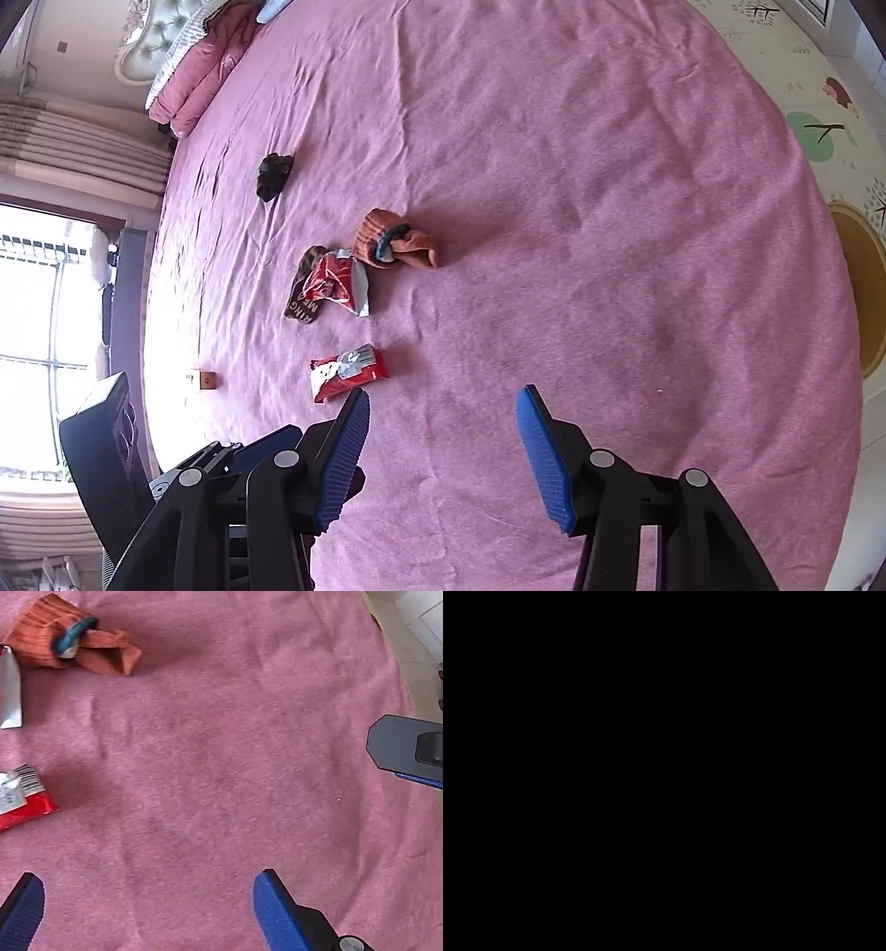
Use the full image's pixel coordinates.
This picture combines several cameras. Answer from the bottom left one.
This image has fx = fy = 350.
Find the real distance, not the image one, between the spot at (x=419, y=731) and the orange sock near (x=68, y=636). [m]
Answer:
approx. 0.208 m
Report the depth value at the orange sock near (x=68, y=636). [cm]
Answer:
approx. 20.3 cm
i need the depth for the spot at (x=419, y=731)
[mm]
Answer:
approx. 104 mm
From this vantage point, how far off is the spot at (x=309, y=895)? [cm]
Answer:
approx. 26.5 cm
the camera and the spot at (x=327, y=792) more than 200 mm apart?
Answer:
yes
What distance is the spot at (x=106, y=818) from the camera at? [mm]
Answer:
approx. 219 mm
